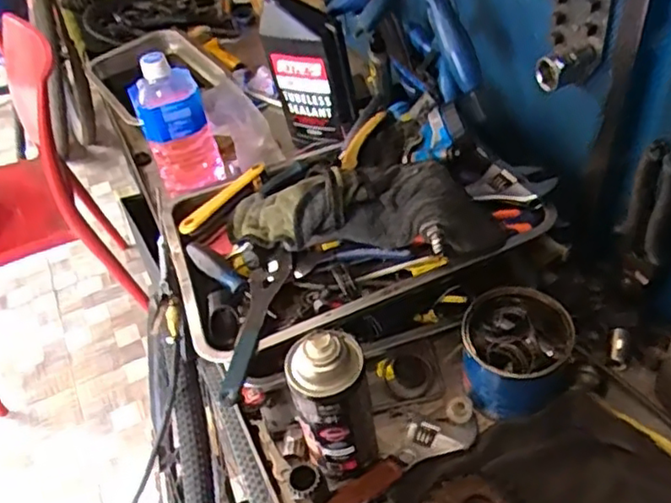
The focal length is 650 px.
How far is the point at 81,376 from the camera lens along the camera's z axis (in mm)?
1800

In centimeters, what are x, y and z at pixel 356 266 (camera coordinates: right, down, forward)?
(2.3, 1.6, 68.9)

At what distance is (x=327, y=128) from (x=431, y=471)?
1.662 ft

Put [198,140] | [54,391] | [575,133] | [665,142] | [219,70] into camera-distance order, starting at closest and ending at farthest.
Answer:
[665,142], [575,133], [198,140], [219,70], [54,391]

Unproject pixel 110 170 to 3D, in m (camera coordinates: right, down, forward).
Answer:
(-0.807, -0.293, 2.388)

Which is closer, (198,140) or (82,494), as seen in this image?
(198,140)

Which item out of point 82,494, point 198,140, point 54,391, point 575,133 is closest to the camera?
point 575,133

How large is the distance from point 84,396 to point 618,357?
1.471 m

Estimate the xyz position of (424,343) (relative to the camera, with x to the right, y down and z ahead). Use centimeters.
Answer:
(9.4, 9.7, 68.0)

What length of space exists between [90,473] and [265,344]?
123.6 cm

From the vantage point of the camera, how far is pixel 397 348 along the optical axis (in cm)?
68.1

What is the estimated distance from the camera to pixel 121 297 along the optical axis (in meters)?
1.963

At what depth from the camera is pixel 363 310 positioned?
0.634 m

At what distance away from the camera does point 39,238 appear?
1.554 metres

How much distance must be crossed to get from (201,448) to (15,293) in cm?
109.9

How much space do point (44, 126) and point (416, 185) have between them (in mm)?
1347

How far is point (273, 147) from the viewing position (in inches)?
37.21

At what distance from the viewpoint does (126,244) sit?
86.79 inches

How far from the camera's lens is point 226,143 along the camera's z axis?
3.240 feet

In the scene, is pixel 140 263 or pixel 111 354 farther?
pixel 140 263

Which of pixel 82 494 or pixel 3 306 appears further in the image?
pixel 3 306

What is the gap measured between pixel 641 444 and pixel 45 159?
1663mm

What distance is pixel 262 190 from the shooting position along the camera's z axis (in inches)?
30.14
